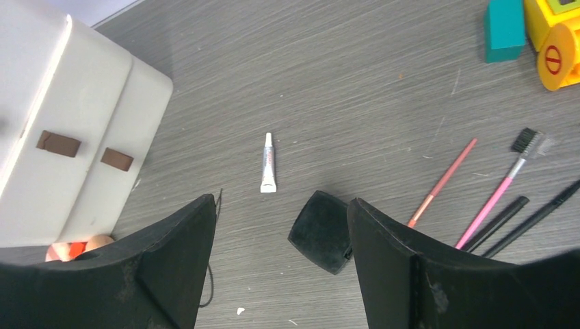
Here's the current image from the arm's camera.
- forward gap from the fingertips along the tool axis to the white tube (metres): 0.129
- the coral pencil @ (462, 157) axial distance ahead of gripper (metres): 0.103
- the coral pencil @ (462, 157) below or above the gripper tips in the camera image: above
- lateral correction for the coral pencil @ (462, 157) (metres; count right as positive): 0.169
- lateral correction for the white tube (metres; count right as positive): -0.017
